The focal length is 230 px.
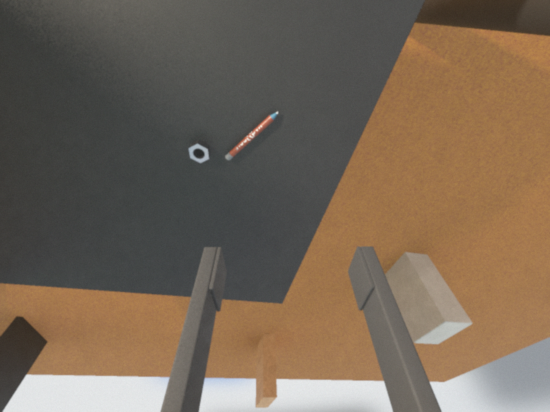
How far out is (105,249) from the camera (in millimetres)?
586

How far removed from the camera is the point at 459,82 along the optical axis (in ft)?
3.52

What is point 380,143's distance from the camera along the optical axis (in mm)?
1255

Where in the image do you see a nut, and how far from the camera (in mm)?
(197, 155), 421 mm

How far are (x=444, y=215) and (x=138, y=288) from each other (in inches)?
72.11

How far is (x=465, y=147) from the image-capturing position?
4.227 feet

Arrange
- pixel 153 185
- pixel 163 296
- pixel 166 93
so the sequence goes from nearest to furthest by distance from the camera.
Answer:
1. pixel 166 93
2. pixel 153 185
3. pixel 163 296

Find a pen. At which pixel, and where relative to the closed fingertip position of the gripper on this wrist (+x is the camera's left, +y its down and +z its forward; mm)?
(251,136), offset (47, -149, 263)

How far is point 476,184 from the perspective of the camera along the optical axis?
1.46 m

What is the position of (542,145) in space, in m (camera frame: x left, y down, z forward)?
(-1.478, -0.335, 1.297)

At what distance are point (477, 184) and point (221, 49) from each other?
1746 millimetres

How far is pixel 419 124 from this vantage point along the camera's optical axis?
119.5 cm

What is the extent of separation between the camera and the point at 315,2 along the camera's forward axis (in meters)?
0.30

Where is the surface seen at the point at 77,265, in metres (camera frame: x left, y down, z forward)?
(0.523, 0.159, 0.623)

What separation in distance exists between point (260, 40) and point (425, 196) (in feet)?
5.07

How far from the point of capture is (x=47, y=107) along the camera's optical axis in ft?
1.20

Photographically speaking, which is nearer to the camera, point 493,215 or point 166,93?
point 166,93

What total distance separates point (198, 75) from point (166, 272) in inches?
20.71

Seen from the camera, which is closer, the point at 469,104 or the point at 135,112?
the point at 135,112
